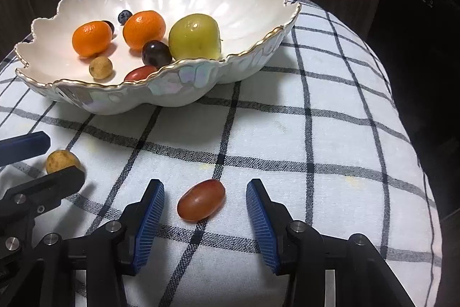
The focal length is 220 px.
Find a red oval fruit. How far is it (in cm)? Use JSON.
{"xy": [206, 195], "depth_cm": 11.4}
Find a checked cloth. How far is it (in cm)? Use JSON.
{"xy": [313, 124], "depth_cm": 15.6}
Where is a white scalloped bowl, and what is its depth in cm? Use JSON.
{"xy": [252, 14], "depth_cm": 22.5}
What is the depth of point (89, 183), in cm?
13.4
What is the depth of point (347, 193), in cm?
11.7
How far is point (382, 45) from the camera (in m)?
0.462
